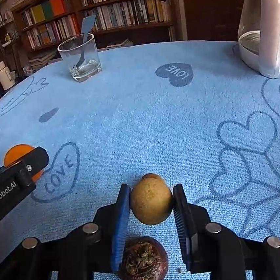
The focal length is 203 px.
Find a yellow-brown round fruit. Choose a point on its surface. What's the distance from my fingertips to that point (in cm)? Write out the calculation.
Where the fingertips would meet: pixel (151, 195), depth ≈ 12.9 cm
Yellow-brown round fruit: pixel (150, 203), depth ≈ 10.6 cm
Ahead = object depth - fingertip depth = 10.6 - 12.9 = -2.3 cm
Right of the fingertips ≈ -0.1 cm
Down from the fingertips ≈ -0.2 cm
Total distance = √(ahead² + right² + down²) = √((-2.3)² + (-0.1)² + (-0.2)²) = 2.3 cm
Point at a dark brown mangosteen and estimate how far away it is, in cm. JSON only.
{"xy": [142, 262], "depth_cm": 11.9}
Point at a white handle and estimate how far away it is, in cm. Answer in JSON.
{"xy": [277, 26], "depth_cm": 18.5}
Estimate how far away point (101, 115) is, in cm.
26.9
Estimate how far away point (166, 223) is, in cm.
15.8
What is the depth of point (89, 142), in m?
0.236
